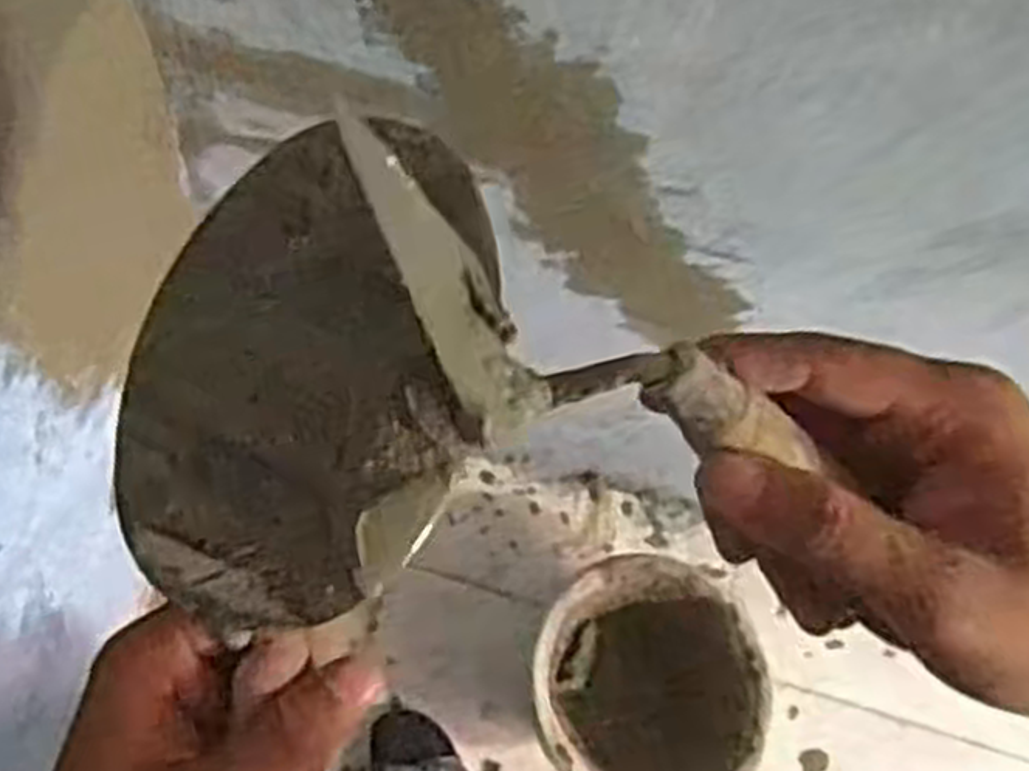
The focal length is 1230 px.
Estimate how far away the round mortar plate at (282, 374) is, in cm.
37.4
